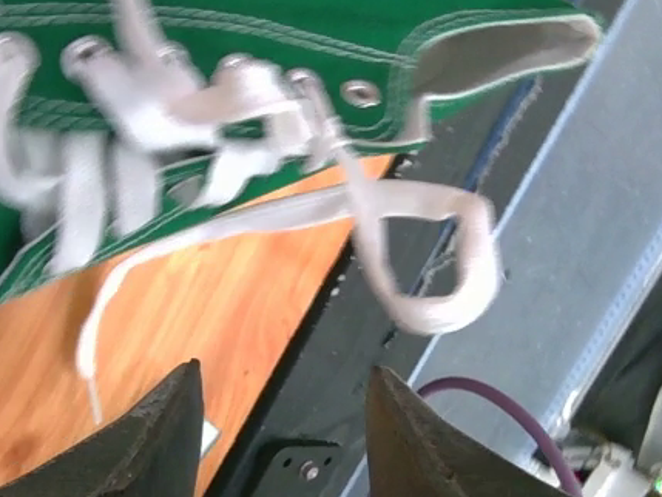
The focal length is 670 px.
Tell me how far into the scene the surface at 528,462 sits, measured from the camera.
Approximately 29.3 inches.
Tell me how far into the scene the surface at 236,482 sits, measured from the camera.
Approximately 13.5 inches.
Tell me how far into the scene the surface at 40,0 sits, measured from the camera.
Approximately 5.4 inches.
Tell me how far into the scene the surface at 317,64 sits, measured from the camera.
Approximately 6.9 inches.
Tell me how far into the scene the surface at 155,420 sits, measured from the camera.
Approximately 4.1 inches.
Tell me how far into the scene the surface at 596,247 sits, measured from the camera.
Approximately 22.6 inches.
